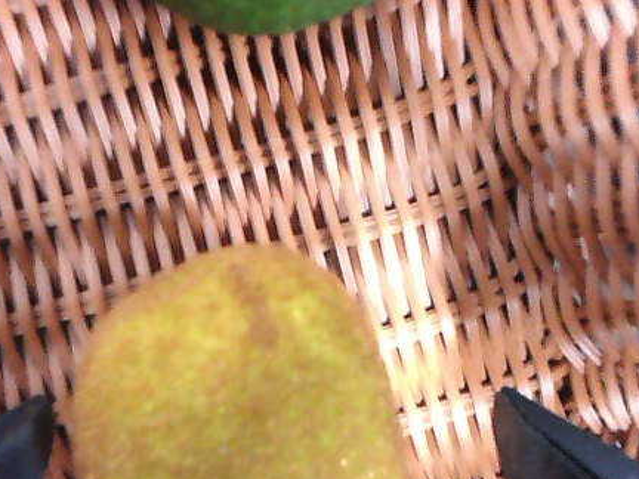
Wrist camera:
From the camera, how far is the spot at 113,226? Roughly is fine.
~144 millimetres
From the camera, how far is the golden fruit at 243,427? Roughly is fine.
~98 millimetres
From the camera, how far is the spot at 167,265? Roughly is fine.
~147 millimetres
